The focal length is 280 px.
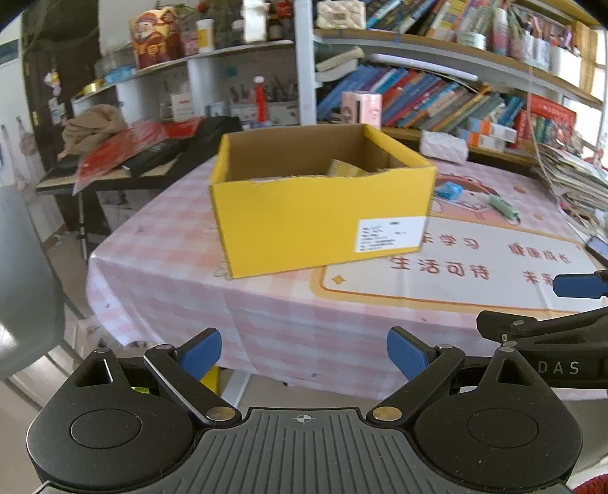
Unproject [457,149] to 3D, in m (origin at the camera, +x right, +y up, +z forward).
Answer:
(0.375, 0.278, 0.590)

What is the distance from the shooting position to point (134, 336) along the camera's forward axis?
0.49 meters

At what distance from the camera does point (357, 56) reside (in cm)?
62.7

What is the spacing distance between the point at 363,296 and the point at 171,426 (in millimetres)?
256

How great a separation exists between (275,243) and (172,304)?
0.18m

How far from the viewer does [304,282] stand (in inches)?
12.18

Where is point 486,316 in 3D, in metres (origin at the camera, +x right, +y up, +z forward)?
(0.107, -0.032, 0.142)

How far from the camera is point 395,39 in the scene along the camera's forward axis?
0.54m

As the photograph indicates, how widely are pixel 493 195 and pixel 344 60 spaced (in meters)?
0.53

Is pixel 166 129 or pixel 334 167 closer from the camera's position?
pixel 334 167

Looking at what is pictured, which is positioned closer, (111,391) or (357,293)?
(111,391)

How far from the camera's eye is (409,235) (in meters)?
0.33

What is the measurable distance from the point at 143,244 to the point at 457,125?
0.84 meters

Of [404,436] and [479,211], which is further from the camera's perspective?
[479,211]

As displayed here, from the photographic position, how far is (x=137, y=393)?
6.1 cm

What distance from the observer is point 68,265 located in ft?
5.03

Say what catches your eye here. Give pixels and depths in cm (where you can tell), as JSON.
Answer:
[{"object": "cluttered side desk", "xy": [125, 160]}, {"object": "pink checked tablecloth", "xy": [182, 266], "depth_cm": 33.8}, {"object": "open yellow cardboard box", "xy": [323, 213], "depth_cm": 28.2}]

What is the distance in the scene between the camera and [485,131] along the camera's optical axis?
2.019 feet
